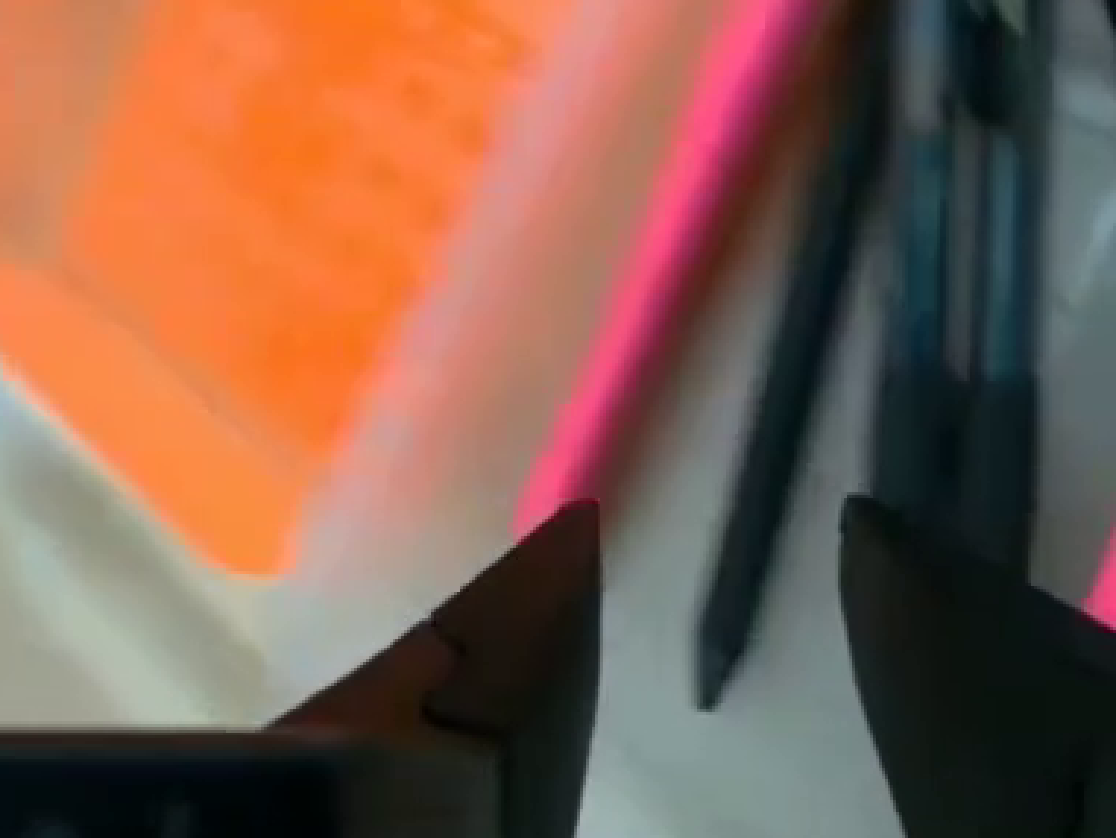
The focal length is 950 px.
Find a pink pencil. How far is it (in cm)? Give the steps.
Location: (686, 224)
Opposite edges: (662, 167), (731, 199)
Size in pixels = √((731 - 662)² + (199 - 167)²) = 76 px
Actual size ≈ 1.2 cm
Depth = focal length · actual size / size in pixels = 950 · 1.2 / 76 = 15.0 cm
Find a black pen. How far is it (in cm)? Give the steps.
Location: (847, 177)
Opposite edges: (705, 708), (890, 14)
Size in pixels = √((890 - 705)² + (708 - 14)²) = 718 px
Actual size ≈ 10.8 cm
Depth = focal length · actual size / size in pixels = 950 · 10.8 / 718 = 14.3 cm
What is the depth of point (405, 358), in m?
0.186
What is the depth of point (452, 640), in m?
0.071
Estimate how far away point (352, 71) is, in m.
0.190
